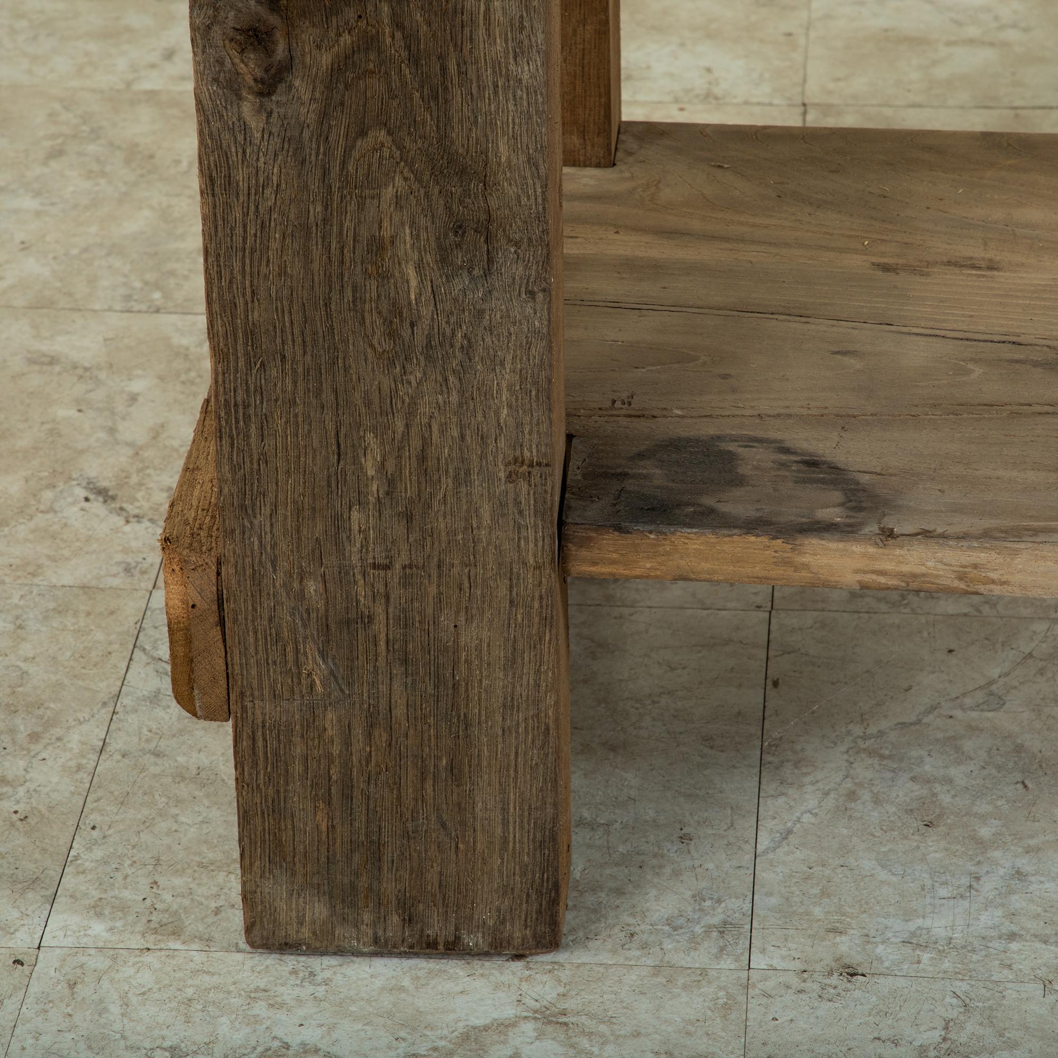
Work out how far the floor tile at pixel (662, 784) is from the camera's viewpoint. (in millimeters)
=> approx. 1134 mm
